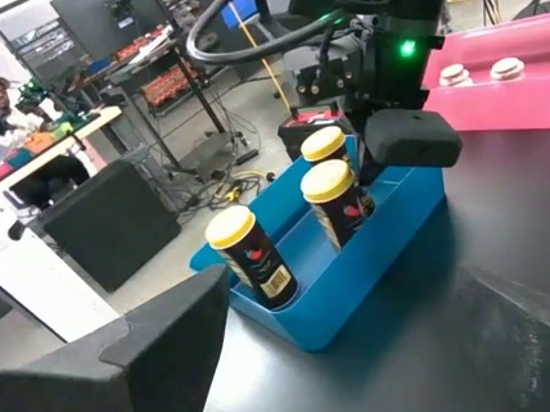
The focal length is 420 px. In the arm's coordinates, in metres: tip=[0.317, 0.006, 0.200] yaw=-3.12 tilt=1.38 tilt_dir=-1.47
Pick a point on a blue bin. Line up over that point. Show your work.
Blue bin: pixel (386, 250)
Going straight down, the gripper lands: below the picture
Error right in the picture ≈ -0.005 m
Error up in the picture ≈ 0.237 m
Picture right, in the arm's axes = (cos(yaw), sin(yaw)) = (cos(-3.12), sin(-3.12)) = (-1.000, -0.022)
Picture up, in the arm's axes = (-sin(yaw), cos(yaw)) = (0.022, -1.000)
Move = error right * picture right + error up * picture up = -0.005 * (-1.000, -0.022) + 0.237 * (0.022, -1.000) = (0.010, -0.237) m
Target = tip + move = (0.317, 0.006) + (0.010, -0.237) = (0.327, -0.231) m
Distance to move = sqrt(0.010^2 + (-0.237)^2) = 0.237 m
Lined up before moving (within 0.02 m)? 0.237 >= 0.02, so no
